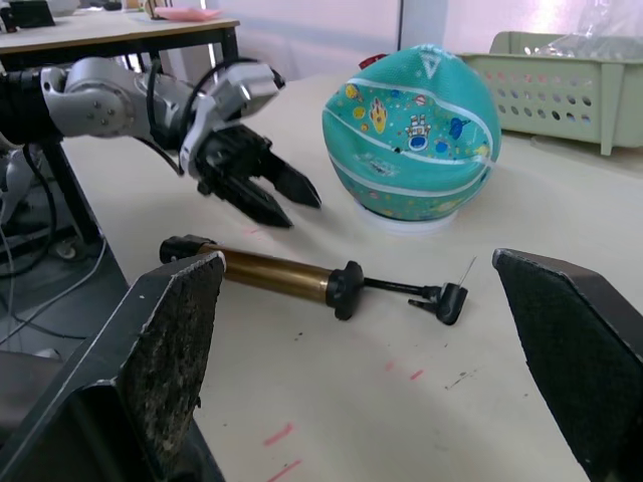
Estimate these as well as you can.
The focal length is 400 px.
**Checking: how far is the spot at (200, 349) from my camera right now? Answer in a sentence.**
The camera is separated from the spot at (200, 349) by 8 cm.

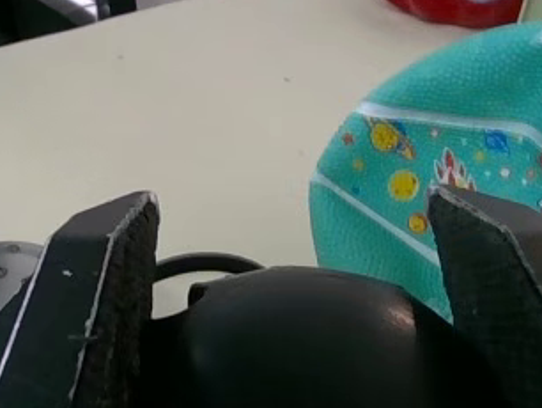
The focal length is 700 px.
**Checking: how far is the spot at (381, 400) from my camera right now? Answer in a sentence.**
The camera is separated from the spot at (381, 400) by 7 cm.

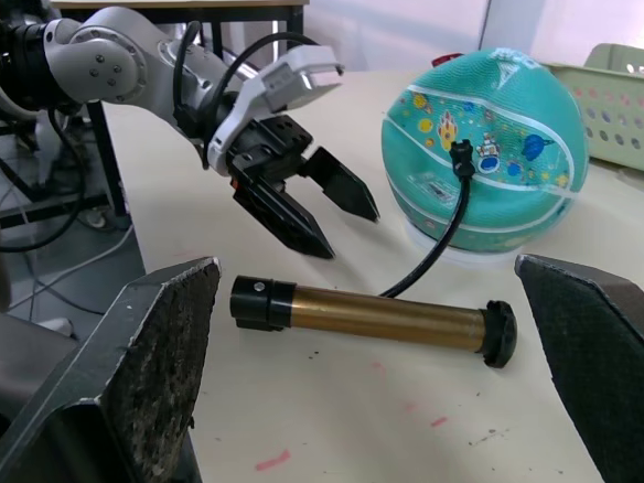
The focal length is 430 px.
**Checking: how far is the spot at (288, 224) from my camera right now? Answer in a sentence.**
The camera is separated from the spot at (288, 224) by 28 cm.

